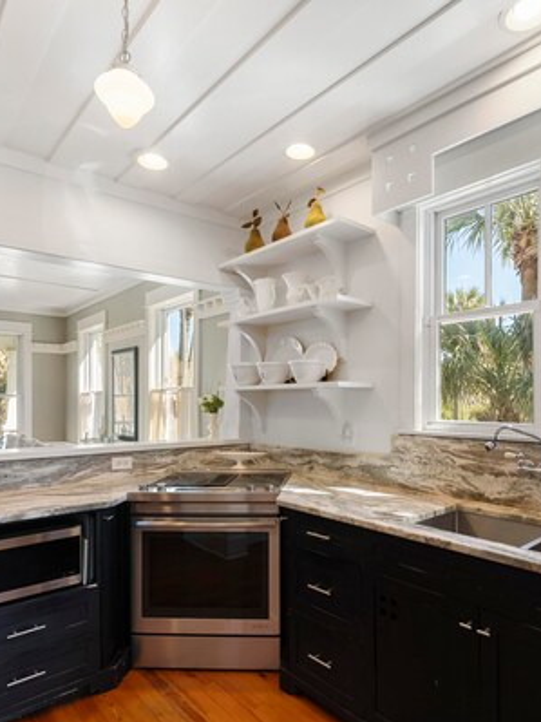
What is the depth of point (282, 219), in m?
3.127
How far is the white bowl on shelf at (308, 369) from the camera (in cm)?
290.8
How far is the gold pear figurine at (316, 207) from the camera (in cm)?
288.5
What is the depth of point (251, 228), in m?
3.323
